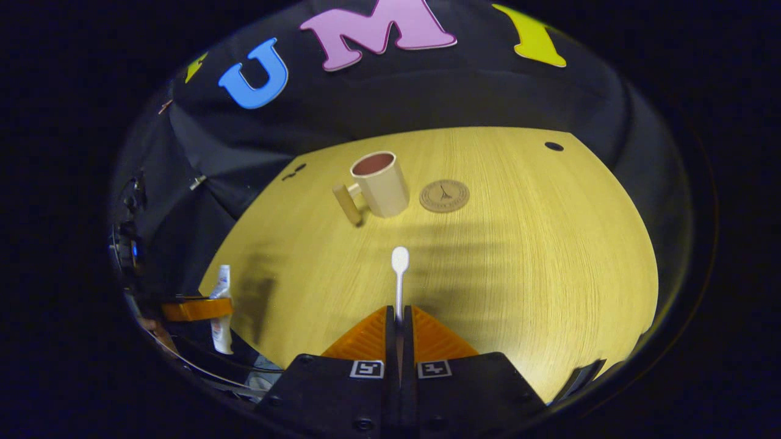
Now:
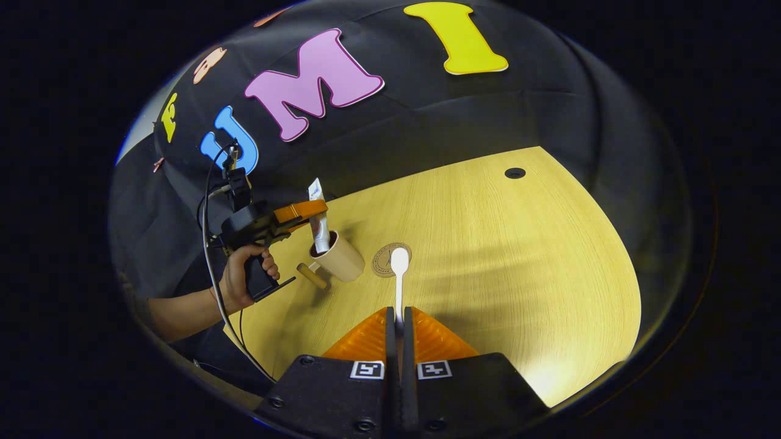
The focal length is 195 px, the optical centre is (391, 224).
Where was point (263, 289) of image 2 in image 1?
moved
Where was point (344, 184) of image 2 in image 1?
[374, 125]
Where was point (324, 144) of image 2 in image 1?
[370, 79]
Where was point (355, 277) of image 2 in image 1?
[398, 211]
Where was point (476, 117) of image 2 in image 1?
[526, 94]
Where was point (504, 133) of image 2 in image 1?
[544, 114]
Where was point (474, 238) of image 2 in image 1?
[525, 191]
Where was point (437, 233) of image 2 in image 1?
[489, 181]
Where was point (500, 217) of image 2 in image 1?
[545, 179]
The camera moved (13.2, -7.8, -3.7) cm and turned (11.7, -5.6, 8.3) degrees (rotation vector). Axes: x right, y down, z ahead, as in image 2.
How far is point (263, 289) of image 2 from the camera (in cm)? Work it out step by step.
Same point in image 1: it moved, so can't triangulate
Estimated depth ≈ 22.1 cm
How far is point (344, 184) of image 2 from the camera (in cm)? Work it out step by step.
Same point in image 1: (374, 125)
Lens distortion: too large to triangulate
Estimated depth ≈ 66.2 cm
